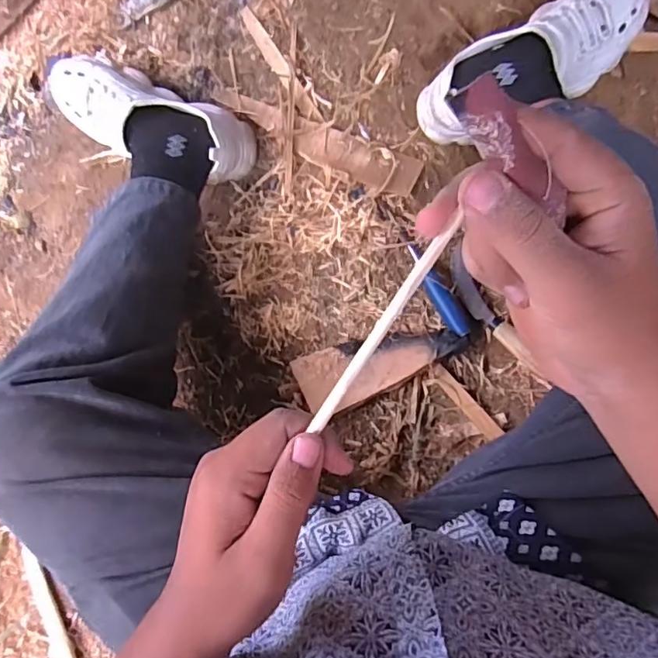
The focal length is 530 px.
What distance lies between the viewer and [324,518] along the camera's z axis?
0.44 meters

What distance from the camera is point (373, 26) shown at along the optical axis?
30.46 inches

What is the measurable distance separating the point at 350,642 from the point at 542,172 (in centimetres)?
26.3

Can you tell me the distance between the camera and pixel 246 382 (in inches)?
27.36

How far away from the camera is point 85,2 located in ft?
2.84

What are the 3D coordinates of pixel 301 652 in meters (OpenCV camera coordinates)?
(-0.016, 0.188, 0.305)

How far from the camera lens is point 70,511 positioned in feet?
1.52

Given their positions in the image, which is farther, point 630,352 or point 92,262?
point 92,262

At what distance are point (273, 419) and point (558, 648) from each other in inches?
8.44

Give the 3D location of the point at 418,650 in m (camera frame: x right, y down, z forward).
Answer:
(0.048, 0.175, 0.287)

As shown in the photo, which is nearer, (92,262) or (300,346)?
(92,262)

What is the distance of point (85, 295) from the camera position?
1.845 ft

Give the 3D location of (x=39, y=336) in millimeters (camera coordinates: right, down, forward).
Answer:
(-294, 8, 536)

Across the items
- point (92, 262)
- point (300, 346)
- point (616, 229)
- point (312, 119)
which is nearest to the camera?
point (616, 229)

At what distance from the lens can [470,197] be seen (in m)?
0.22

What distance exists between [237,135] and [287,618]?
589mm

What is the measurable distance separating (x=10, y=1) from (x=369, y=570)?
1.08m

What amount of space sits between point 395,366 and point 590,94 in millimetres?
448

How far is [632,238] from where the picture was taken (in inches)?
8.80

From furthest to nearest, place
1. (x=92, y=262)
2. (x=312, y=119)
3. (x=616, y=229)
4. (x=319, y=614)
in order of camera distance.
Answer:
1. (x=312, y=119)
2. (x=92, y=262)
3. (x=319, y=614)
4. (x=616, y=229)

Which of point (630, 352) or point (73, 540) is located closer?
point (630, 352)

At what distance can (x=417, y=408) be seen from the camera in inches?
25.90

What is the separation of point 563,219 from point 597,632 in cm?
26.1
